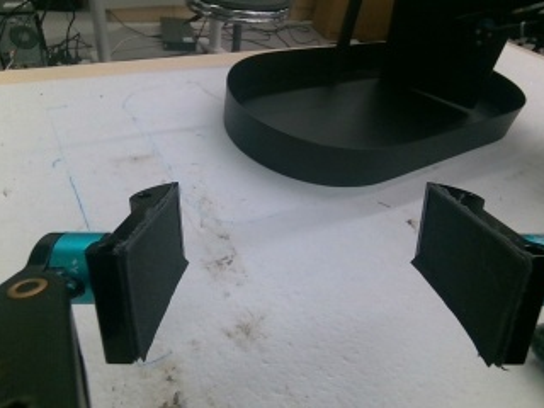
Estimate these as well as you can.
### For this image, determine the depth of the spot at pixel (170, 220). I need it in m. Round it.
0.10 metres

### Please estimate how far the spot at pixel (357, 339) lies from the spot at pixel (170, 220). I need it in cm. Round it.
11 centimetres

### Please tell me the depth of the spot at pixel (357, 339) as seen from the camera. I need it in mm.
164 millimetres

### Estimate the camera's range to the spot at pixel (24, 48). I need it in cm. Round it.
128 centimetres

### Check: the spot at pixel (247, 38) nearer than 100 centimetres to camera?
nope

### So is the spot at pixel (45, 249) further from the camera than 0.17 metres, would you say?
nope

